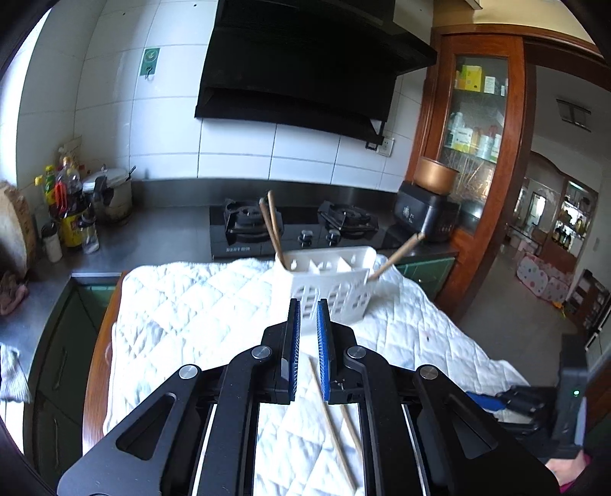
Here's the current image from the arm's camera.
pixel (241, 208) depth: 0.866 meters.
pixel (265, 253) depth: 0.689 meters.
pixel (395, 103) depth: 1.089 meters.
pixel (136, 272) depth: 0.456 meters.
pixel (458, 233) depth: 1.062 meters.
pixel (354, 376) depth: 0.073 meters.
